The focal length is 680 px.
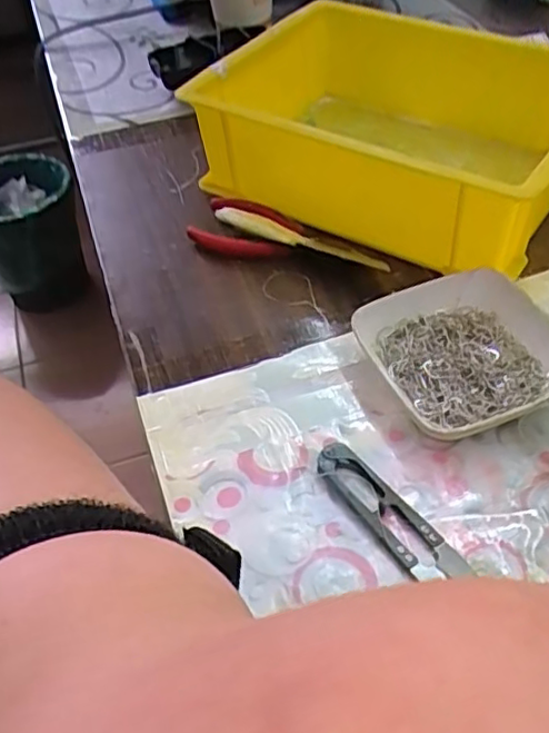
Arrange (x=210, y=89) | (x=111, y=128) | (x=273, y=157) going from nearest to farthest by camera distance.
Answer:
1. (x=273, y=157)
2. (x=210, y=89)
3. (x=111, y=128)

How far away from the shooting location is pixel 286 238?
428mm

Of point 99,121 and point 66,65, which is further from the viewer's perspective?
point 66,65

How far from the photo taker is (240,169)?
0.447m

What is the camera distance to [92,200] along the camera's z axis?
50.3 centimetres

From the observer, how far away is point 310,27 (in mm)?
517

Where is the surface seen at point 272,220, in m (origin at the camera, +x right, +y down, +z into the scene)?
(-0.001, -0.095, 0.448)

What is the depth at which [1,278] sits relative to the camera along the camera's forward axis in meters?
1.315

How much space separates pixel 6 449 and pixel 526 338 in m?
0.272

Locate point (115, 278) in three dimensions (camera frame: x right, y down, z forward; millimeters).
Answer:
(-103, -57, 447)

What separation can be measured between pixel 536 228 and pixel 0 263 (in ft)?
3.602

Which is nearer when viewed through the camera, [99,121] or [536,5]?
[99,121]

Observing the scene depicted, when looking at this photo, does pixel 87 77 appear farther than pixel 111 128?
Yes

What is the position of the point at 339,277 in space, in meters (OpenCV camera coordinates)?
(0.041, -0.056, 0.433)

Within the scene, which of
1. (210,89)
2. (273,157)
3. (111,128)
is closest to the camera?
(273,157)

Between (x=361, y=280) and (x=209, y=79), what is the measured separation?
0.169 meters

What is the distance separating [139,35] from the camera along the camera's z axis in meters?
0.674

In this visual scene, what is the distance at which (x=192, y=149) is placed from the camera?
53.5 centimetres

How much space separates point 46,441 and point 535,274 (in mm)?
317

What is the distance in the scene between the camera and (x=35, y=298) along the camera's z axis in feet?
4.544

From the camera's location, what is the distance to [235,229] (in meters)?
0.458

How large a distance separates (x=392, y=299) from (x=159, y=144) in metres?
0.271

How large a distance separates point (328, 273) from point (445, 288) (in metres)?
0.080
